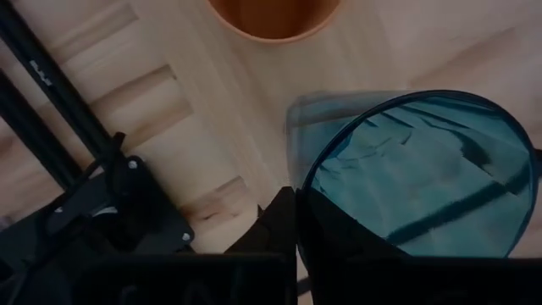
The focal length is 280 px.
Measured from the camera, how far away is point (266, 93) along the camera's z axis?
27.4cm

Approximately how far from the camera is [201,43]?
259mm

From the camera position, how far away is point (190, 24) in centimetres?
25.4

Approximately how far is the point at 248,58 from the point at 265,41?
125 millimetres

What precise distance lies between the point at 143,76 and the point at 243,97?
0.123 meters

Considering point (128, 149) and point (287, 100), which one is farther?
point (128, 149)

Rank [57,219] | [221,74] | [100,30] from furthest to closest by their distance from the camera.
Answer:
[57,219]
[100,30]
[221,74]

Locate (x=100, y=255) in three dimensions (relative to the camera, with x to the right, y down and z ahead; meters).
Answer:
(-0.138, 0.080, 0.217)

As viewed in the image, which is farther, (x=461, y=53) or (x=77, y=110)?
(x=461, y=53)

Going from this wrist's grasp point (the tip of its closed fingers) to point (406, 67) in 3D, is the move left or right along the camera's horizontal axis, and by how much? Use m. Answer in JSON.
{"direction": "right", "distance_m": 0.146}

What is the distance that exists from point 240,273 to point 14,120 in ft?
1.255

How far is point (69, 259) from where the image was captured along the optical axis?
0.194 metres

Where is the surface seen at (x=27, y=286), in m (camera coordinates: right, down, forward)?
(-0.159, 0.085, 0.176)

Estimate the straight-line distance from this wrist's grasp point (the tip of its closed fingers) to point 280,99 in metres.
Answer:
0.183

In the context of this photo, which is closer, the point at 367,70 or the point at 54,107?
the point at 367,70

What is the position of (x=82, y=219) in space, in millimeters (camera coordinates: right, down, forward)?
(-183, 62, 261)

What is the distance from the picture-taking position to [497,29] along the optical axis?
31.3cm

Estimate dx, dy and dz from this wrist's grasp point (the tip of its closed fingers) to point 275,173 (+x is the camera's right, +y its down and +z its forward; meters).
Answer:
(-0.007, 0.001, 0.188)

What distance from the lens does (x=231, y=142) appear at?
28.7cm

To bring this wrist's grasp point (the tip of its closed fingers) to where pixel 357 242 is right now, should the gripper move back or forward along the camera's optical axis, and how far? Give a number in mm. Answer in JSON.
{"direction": "back", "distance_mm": 47}

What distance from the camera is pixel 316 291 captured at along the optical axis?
0.259 ft

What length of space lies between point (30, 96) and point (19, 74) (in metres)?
0.023

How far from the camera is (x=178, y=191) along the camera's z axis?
13.49 inches

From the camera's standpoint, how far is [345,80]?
275 millimetres

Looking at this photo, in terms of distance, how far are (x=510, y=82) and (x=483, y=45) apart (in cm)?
6.0

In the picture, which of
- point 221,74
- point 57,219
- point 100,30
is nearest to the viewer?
point 221,74

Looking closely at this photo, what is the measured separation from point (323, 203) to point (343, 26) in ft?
0.747
